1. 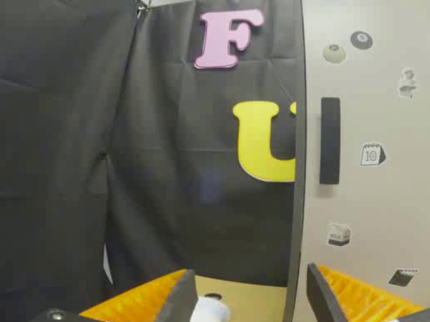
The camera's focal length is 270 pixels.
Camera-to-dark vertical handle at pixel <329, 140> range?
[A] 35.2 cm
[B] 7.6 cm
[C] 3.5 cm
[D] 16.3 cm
A
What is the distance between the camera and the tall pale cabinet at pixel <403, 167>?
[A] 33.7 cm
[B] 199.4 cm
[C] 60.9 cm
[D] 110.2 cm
A
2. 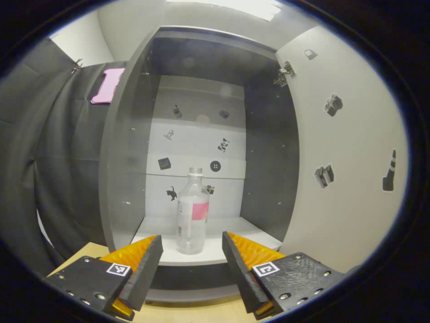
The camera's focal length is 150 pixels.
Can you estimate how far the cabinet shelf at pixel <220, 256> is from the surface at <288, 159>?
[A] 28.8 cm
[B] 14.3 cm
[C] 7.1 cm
A
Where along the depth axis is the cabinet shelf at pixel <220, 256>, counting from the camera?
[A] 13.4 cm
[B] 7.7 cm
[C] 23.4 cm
C
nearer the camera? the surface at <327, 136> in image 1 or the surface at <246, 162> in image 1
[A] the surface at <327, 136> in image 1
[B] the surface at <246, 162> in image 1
A
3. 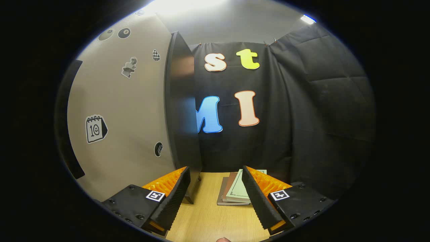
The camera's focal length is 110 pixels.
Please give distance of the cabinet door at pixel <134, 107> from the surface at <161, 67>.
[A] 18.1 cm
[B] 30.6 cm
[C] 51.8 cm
A
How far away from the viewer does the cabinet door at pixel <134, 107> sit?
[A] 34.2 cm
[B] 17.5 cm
B
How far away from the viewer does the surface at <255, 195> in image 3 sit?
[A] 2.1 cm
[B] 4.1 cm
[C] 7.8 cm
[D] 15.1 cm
C
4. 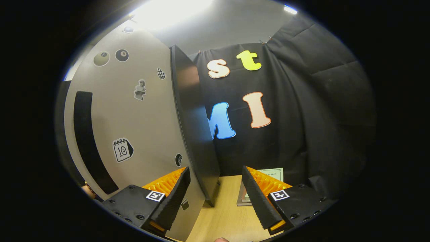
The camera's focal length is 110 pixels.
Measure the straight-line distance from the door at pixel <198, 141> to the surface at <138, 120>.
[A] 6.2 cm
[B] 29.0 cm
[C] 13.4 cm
B
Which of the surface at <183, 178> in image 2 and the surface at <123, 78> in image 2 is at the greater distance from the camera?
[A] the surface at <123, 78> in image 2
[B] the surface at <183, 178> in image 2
B
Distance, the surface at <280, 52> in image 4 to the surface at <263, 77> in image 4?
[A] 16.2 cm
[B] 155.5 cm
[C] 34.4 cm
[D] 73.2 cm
C
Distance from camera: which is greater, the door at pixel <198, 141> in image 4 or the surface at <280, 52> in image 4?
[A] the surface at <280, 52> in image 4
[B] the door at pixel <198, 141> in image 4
A
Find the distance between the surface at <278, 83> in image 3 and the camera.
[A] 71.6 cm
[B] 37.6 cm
A
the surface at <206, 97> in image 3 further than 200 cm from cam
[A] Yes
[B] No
B
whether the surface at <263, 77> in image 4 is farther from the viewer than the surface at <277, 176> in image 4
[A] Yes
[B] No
A
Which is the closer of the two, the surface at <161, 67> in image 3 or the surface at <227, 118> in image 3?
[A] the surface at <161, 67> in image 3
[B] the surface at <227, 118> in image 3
A
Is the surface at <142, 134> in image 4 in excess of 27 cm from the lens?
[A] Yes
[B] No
B
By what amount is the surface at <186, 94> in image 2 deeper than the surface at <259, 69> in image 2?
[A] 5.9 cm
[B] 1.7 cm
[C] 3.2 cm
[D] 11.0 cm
D
